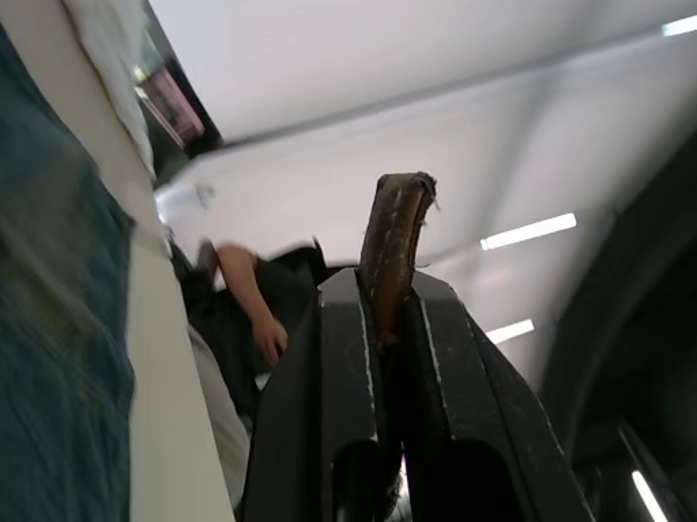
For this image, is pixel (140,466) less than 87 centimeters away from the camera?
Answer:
yes
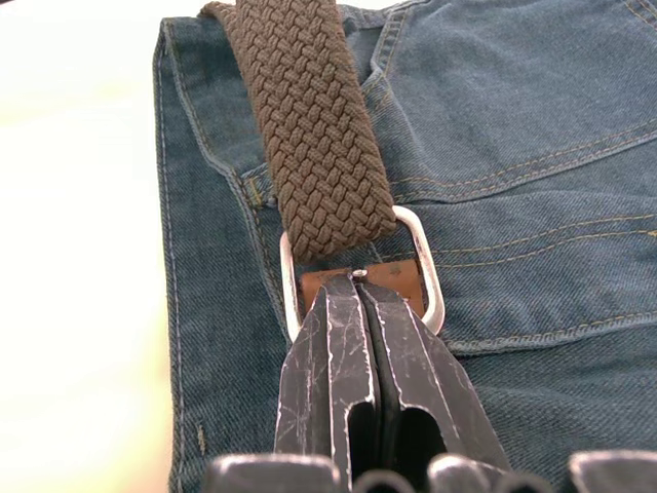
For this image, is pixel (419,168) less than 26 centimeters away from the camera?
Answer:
yes
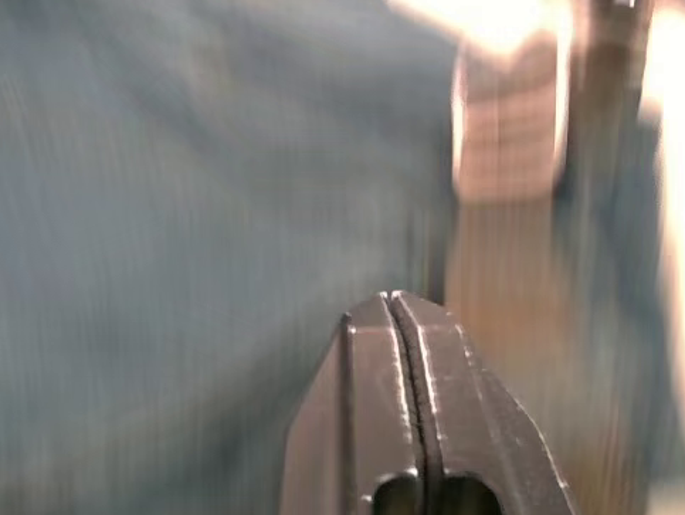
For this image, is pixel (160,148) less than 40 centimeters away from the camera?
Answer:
yes
